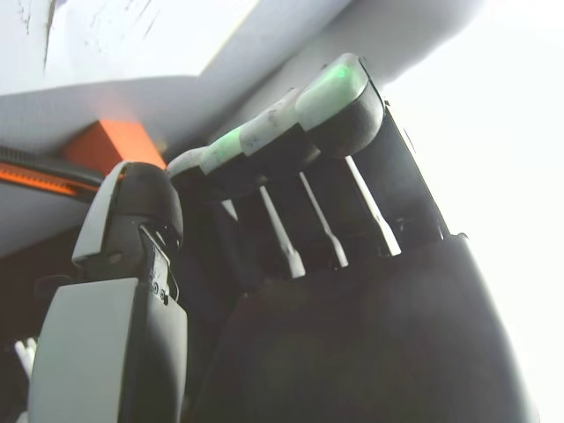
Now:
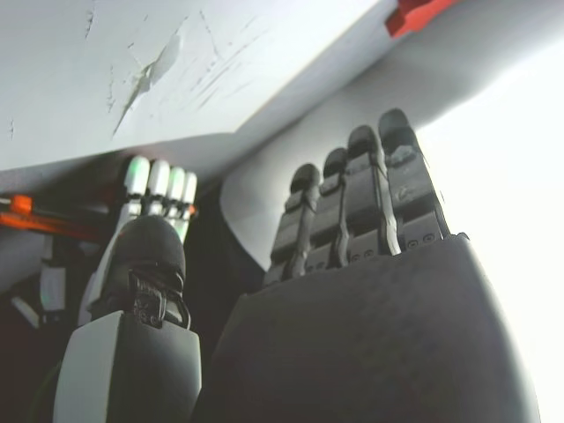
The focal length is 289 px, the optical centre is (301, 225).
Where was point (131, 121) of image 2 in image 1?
[62, 48]
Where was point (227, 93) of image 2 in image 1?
[175, 20]
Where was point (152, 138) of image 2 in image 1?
[98, 76]
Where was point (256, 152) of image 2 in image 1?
[237, 109]
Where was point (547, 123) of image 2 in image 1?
[545, 59]
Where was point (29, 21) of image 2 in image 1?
out of view
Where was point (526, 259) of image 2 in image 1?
[519, 214]
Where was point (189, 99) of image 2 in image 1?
[128, 23]
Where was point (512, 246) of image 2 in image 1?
[505, 200]
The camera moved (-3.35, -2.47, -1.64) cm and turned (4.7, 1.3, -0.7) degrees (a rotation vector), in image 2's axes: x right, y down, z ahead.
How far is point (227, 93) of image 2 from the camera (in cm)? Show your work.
Same point in image 1: (175, 20)
Lens distortion: small
Without the rotation = (175, 20) rotated by (-4.7, -1.3, 0.7) degrees = (176, 51)
Shift in x = 176 - 227 = -51 px
Pixels from centre = 176 - 301 = -125 px
Depth = (focal length * move right - pixels from centre * move ahead) / shift = (289 * (-3.35) - (-125) * (-1.64)) / (-51) = (-968.15 - 205) / (-51) = -1173.15 / (-51) = 23.0 cm
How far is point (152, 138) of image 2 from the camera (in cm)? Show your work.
Same point in image 1: (98, 76)
Lens distortion: small
Without the rotation = (98, 76) rotated by (-4.7, -1.3, 0.7) degrees = (98, 100)
Shift in x = 98 - 152 = -54 px
Pixels from centre = 98 - 301 = -203 px
Depth = (focal length * move right - pixels from centre * move ahead) / shift = (289 * (-3.35) - (-203) * (-1.64)) / (-54) = (-968.15 - 332.92) / (-54) = -1301.07 / (-54) = 24.1 cm
